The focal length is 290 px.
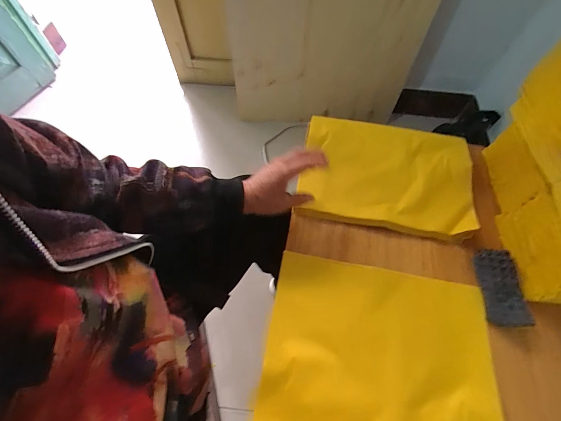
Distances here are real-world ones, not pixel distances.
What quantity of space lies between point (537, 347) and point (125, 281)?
518mm

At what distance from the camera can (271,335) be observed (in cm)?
39.8

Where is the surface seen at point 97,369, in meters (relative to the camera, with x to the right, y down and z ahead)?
(-0.130, 0.113, 0.206)

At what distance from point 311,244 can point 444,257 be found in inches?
8.18

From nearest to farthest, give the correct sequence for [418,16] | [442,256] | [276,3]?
[442,256], [276,3], [418,16]

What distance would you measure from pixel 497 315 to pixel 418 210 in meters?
0.181

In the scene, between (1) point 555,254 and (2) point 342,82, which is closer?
(1) point 555,254

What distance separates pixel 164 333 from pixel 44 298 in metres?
0.134

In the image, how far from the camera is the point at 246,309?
0.855 metres

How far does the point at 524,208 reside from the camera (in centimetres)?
44.9

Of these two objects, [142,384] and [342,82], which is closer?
[142,384]

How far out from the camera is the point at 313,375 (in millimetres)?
379

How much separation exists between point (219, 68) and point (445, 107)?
89.7 cm

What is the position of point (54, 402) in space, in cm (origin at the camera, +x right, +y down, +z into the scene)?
(-13.6, 11.6, 17.5)

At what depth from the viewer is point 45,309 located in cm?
17.6

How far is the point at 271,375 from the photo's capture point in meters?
0.376

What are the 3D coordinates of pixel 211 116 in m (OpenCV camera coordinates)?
(-0.283, -0.385, 1.195)

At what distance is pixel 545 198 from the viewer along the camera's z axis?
16.58 inches

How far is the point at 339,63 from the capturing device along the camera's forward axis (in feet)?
3.136

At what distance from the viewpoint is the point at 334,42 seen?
2.882ft

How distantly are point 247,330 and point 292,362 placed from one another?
49.3 centimetres

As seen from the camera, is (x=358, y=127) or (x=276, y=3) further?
(x=276, y=3)

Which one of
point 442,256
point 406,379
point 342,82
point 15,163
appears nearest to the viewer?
point 15,163
